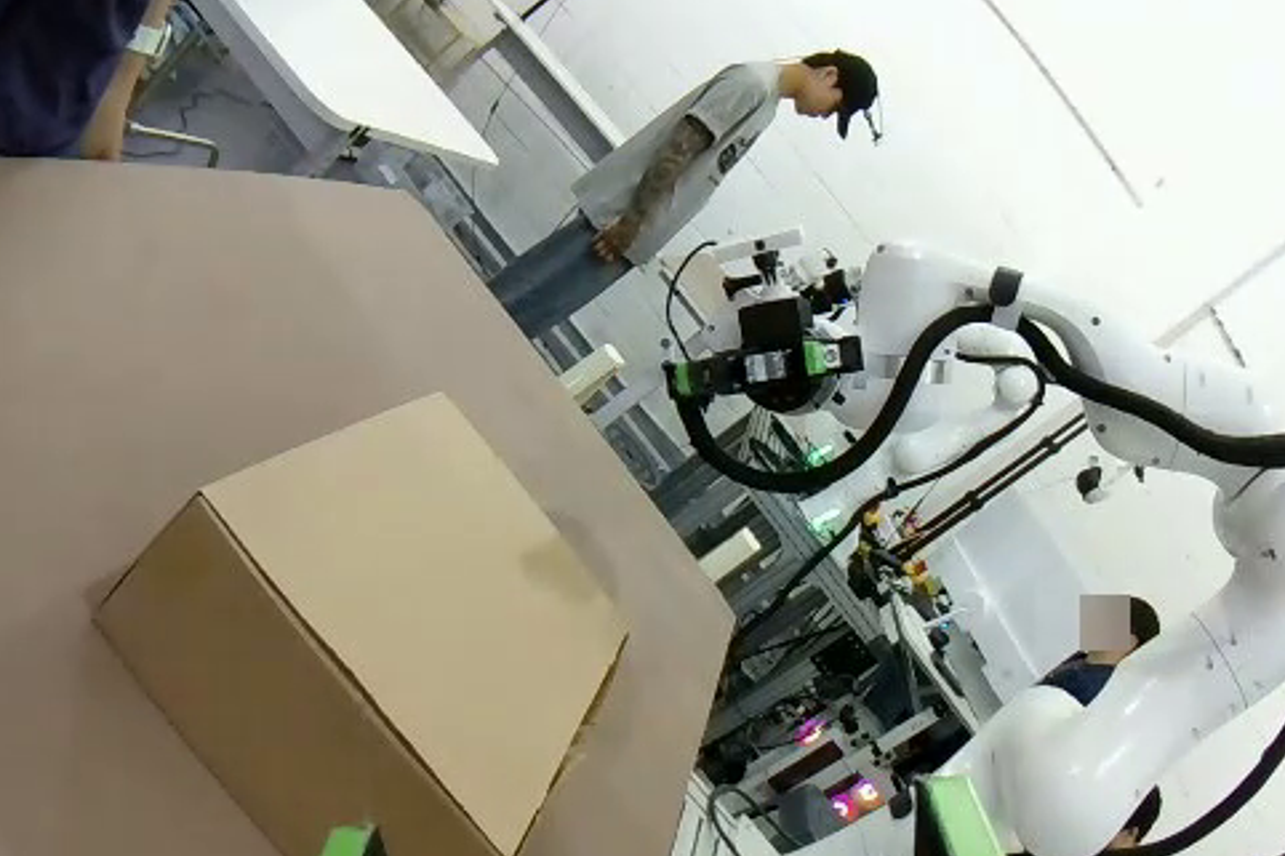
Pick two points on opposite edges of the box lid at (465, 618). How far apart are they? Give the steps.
Real size ≈ 17.7 cm
Endpoints: (317, 440), (569, 744)
Apparent size = sqrt((569 - 317)^2 + (744 - 440)^2) = 395 px
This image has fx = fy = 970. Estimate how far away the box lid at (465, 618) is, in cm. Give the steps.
Distance from the camera = focal length * real size / apparent size = 970 * 17.7 / 395 = 43.5 cm
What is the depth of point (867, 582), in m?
2.62
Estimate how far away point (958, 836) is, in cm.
13.1
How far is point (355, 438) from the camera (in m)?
0.44
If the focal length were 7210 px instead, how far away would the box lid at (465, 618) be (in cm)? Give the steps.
Distance from the camera = focal length * real size / apparent size = 7210 * 17.7 / 395 = 323.1 cm
